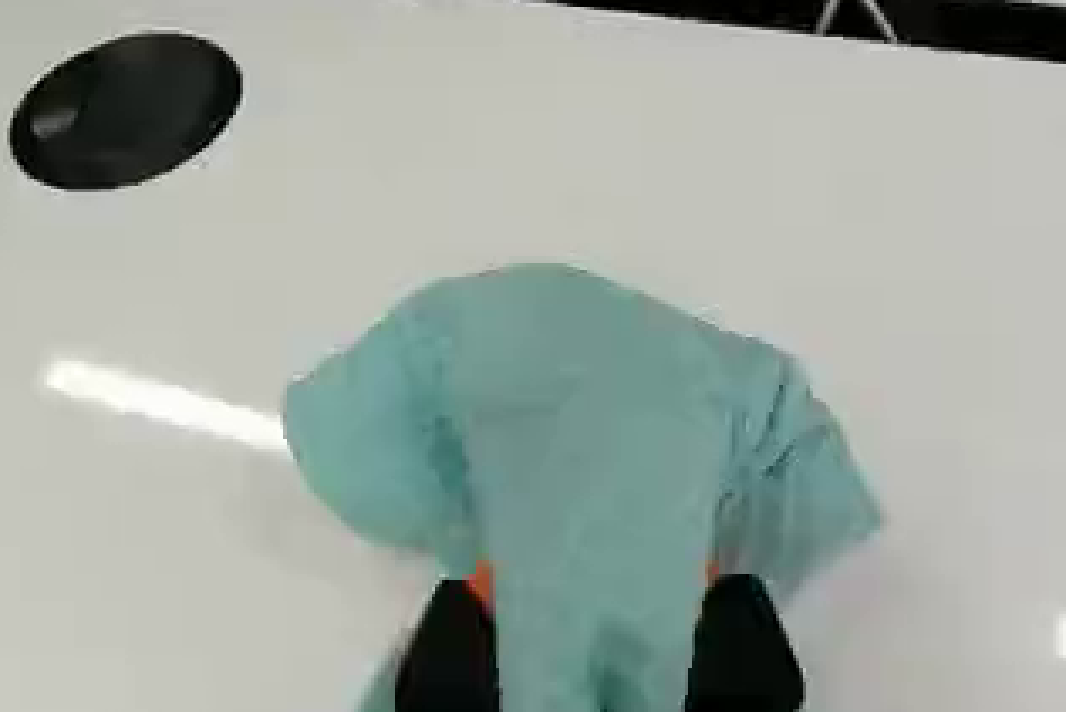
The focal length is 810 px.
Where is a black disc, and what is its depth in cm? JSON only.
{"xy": [129, 109], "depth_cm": 30.4}
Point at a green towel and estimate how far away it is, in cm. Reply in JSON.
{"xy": [588, 420], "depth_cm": 15.0}
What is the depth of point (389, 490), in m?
0.189
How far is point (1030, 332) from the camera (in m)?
0.238
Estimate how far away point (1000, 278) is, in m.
0.248
